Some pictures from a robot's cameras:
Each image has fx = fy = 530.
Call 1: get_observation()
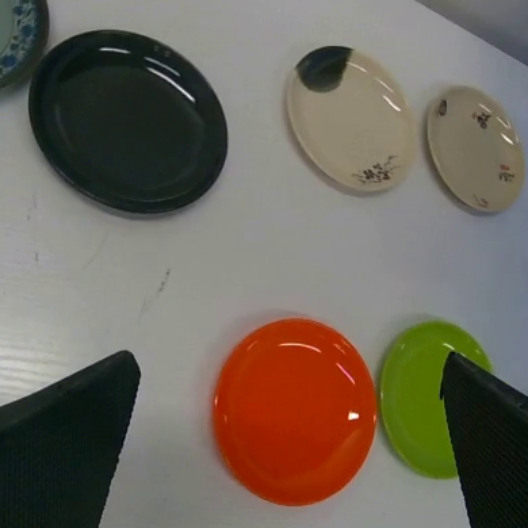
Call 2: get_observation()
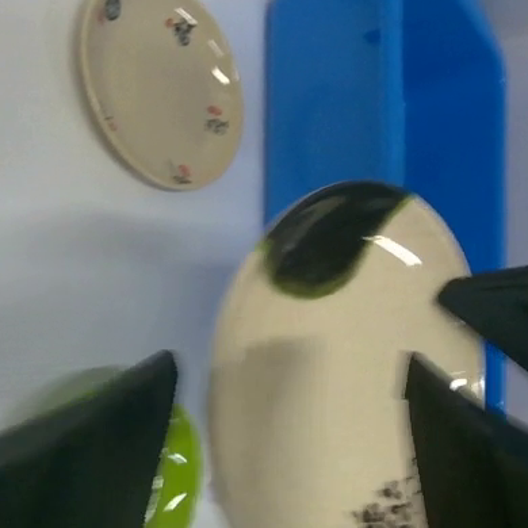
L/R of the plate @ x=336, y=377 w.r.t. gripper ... right
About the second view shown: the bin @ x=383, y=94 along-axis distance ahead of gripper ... 29.2 cm
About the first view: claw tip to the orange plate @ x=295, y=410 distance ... 30.5 cm
